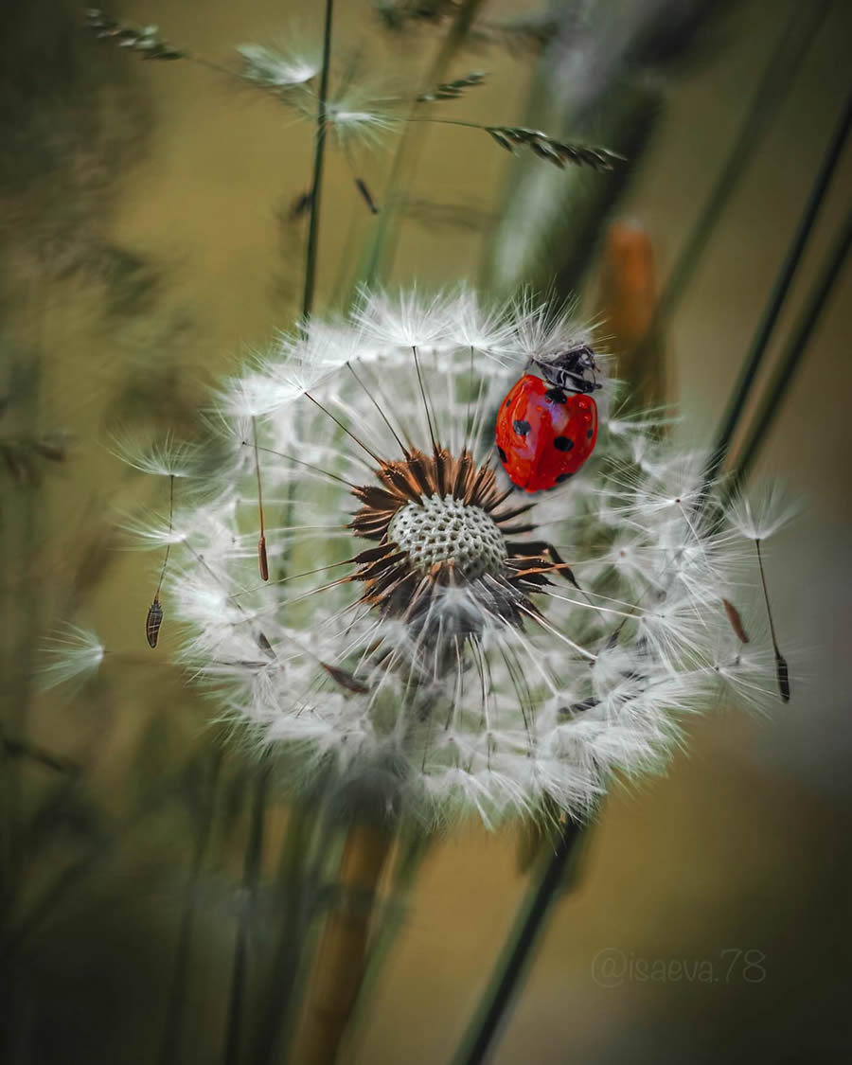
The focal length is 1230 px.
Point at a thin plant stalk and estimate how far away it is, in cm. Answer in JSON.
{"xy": [390, 918], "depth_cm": 7.5}
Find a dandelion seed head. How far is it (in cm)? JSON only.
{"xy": [450, 571], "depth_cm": 6.8}
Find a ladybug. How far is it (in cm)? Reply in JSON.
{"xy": [550, 420], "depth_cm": 7.1}
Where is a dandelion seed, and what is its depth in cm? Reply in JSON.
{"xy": [69, 656], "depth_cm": 7.5}
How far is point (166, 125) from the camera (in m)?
0.076
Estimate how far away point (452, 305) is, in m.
0.074
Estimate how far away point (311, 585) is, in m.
0.072
